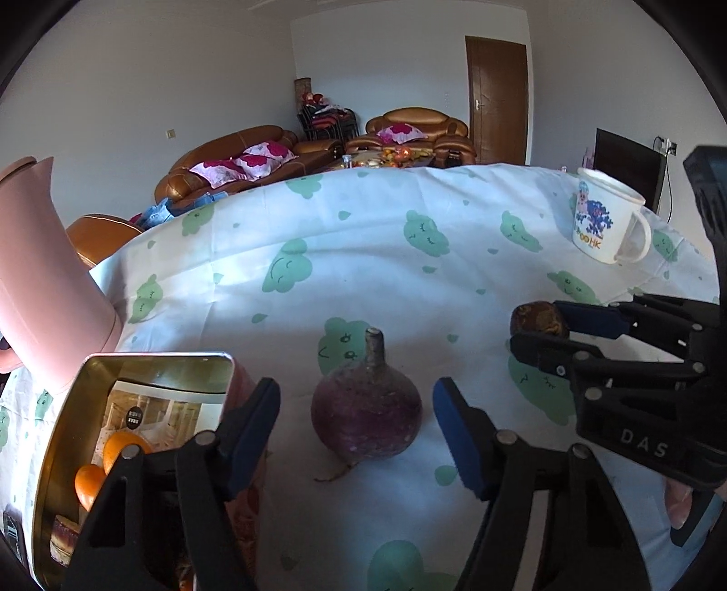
Of the purple round fruit seen at (367, 416) and the surface at (497, 272), which sits deeper in the scene?
Answer: The surface at (497, 272).
Tell me how far into the scene the surface at (549, 144) sits, measured from the camera.
Answer: Approx. 234.7 centimeters.
What's farther from the viewpoint: the surface at (447, 213) or the surface at (145, 224)?
Answer: The surface at (145, 224).
